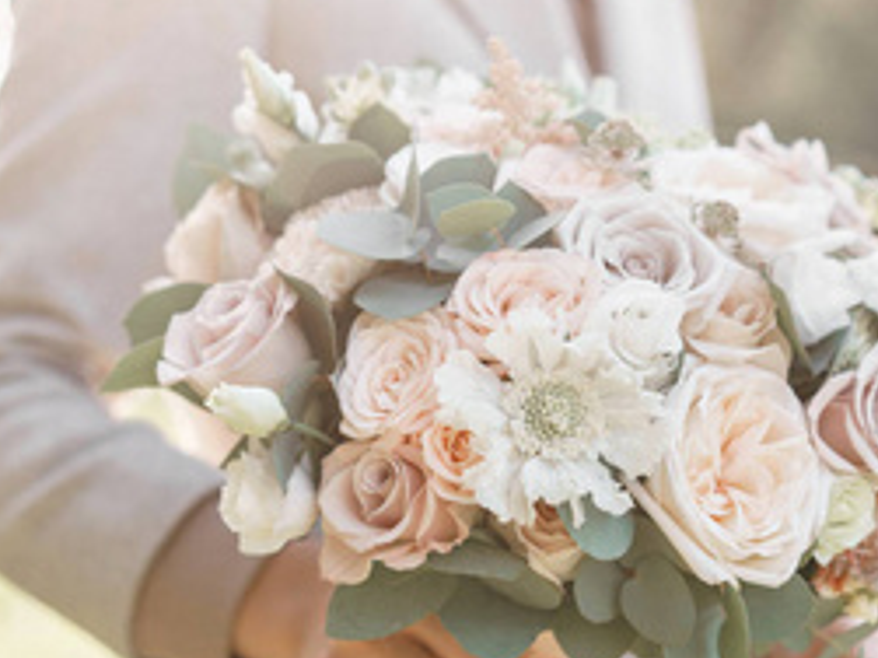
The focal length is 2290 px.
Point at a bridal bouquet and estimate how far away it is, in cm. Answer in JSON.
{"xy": [582, 390], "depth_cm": 77.0}
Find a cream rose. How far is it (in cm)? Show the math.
Position in the image: (736, 477)
Edge pixels: (725, 369), (750, 582)
Size in the image = √((750 − 725)² + (582 − 369)²) = 214 px
Actual size ≈ 7.4 cm
Distance from the camera = focal length × actual size / size in the image = 2290 × 7.4 / 214 = 79.2 cm
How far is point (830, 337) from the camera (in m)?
0.813
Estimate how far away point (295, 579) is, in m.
0.952
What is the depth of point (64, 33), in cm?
97.6
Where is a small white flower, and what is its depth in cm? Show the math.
Position in the image: (550, 421)
Edge pixels: (439, 376), (655, 460)
Size in the image = √((655 − 439)² + (460 − 376)²) = 232 px
Actual size ≈ 7.8 cm
Distance from the camera = focal length × actual size / size in the image = 2290 × 7.8 / 232 = 77.0 cm
